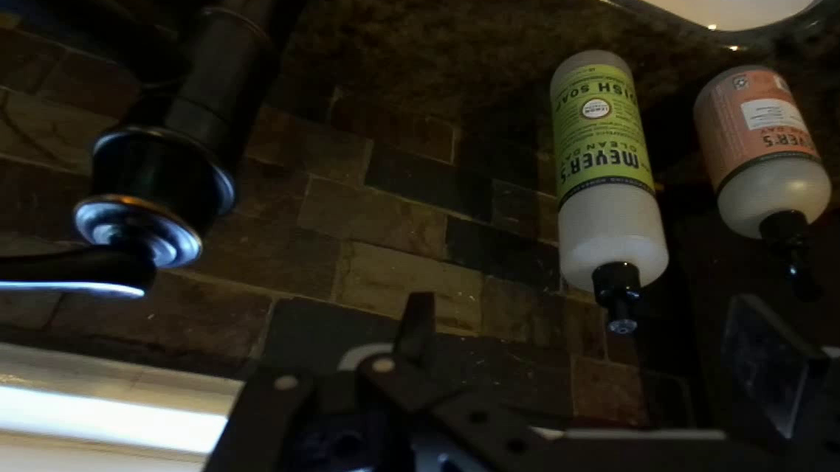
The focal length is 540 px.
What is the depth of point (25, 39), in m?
0.347
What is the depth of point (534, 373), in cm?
36.4
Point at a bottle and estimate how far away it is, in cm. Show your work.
Pixel: (611, 241)
Edges: (557, 194), (654, 189)
Size in pixels = √((654 − 557)² + (194 − 189)²) = 97 px
Actual size ≈ 5.8 cm
Distance from the camera = focal length × actual size / size in pixels = 540 × 5.8 / 97 = 32.3 cm
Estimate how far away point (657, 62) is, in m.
0.407
